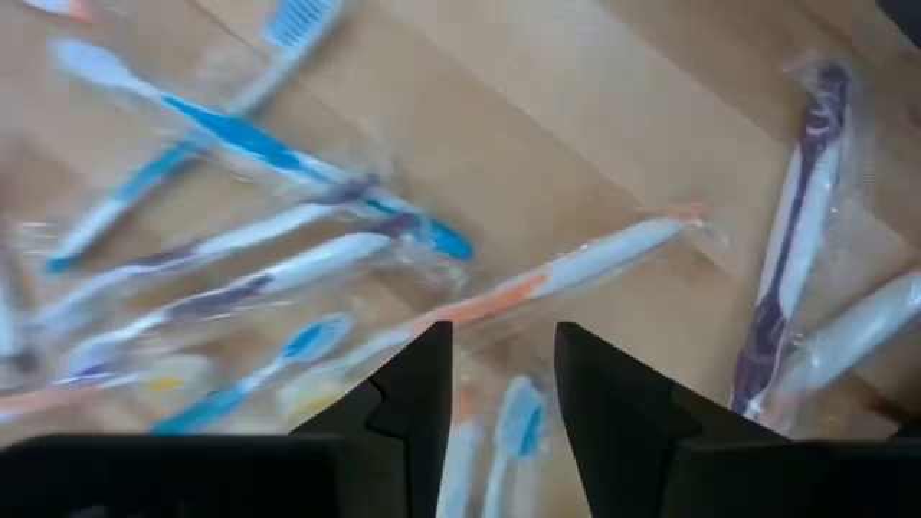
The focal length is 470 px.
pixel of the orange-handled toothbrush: (576, 272)
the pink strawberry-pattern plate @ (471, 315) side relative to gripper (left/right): Not in view
